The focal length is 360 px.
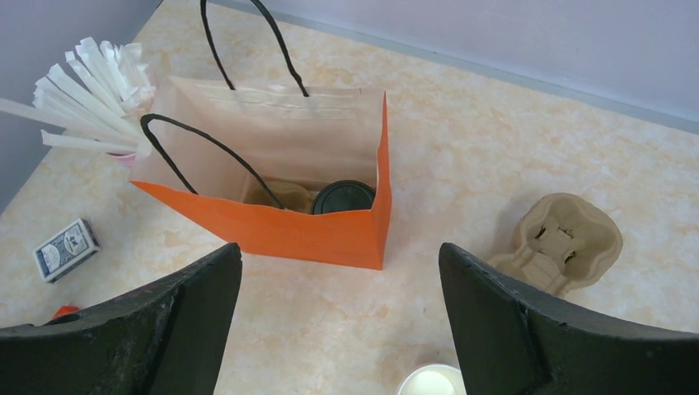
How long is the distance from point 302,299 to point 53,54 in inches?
25.93

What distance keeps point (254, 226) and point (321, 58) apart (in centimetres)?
42.1

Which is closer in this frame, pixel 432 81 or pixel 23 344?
pixel 23 344

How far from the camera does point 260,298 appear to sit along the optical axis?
0.521m

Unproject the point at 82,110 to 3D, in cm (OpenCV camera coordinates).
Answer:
(-34.0, -11.4, 44.7)

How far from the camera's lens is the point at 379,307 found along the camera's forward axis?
497 millimetres

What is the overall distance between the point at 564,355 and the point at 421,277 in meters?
0.452

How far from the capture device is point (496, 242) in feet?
1.670

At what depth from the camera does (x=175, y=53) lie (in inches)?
27.75

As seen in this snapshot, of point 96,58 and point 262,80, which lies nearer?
point 96,58

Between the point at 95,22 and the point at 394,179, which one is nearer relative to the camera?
the point at 394,179

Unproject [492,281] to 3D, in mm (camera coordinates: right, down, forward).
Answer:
(40, 23, 99)

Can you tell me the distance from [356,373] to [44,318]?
493mm

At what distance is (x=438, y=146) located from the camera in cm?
57.0

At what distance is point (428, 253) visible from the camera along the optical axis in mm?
515

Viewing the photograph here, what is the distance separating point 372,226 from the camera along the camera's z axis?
299mm

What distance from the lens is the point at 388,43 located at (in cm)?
65.4

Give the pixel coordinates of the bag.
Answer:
[272, 226]
